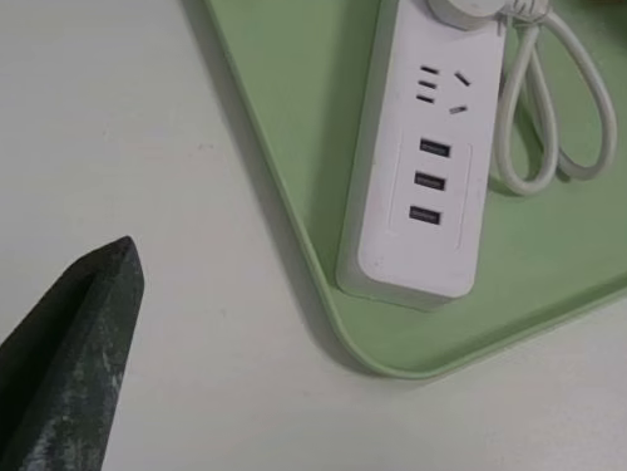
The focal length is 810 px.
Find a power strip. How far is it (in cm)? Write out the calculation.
Pixel: (419, 176)
Edges: (371, 62), (499, 82)
Apparent size = √((499 - 371)² + (82 - 62)²) = 130 px
Real size ≈ 5.3 cm
Distance = focal length × real size / apparent size = 810 × 5.3 / 130 = 33.0 cm
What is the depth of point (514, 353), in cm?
34.9
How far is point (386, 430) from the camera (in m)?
0.33
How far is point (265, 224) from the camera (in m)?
0.33
